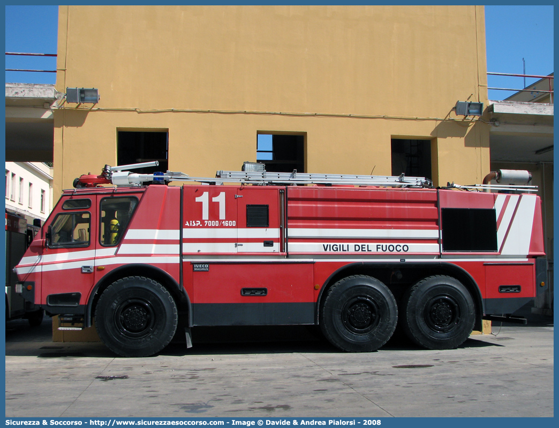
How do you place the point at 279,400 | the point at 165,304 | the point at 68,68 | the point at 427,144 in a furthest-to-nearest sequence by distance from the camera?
the point at 427,144, the point at 68,68, the point at 165,304, the point at 279,400

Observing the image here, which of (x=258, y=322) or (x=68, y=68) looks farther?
(x=68, y=68)

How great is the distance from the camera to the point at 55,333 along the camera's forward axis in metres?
10.1

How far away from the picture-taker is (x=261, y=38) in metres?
11.1

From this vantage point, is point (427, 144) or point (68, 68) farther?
point (427, 144)

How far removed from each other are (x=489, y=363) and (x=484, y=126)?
20.2 ft

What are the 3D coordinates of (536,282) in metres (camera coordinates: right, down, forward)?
(4.88, 1.31, 9.13)

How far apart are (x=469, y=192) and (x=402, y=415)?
5430 millimetres

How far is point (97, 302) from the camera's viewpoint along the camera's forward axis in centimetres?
820

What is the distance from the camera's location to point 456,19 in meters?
11.7

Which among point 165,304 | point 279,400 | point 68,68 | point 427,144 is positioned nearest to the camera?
point 279,400

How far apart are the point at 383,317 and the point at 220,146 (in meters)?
5.10

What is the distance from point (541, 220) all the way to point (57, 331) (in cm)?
1005

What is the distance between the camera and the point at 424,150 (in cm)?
1369

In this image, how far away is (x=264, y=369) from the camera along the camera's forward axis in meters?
7.29

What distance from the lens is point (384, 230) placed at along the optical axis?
875 cm

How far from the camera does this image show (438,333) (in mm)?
8797

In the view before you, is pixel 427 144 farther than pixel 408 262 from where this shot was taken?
Yes

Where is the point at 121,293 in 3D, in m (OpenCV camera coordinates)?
(-2.64, 1.32, 8.03)

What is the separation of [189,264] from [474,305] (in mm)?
5272

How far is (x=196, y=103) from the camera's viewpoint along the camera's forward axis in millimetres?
10773

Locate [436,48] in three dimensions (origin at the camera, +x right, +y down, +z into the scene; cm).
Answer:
(380, -402, 1164)

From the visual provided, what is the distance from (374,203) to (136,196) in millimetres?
4241
